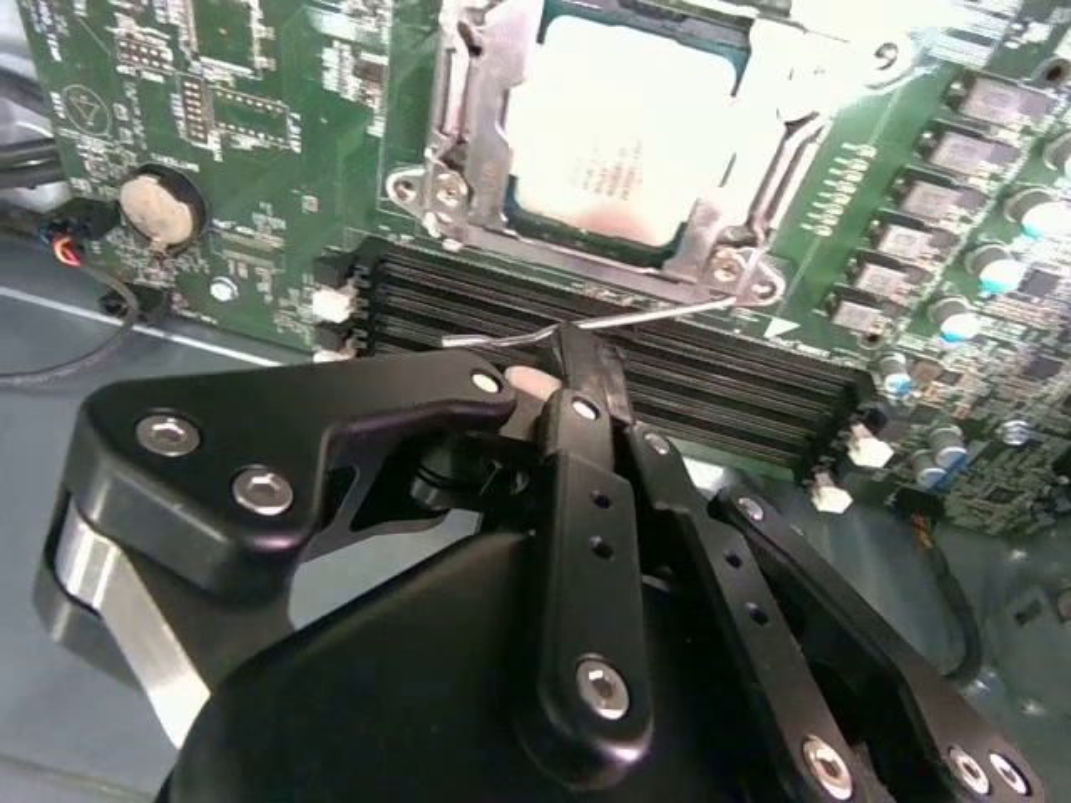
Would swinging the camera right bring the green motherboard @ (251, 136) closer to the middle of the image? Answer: No.
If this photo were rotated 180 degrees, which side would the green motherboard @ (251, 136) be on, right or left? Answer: Right.
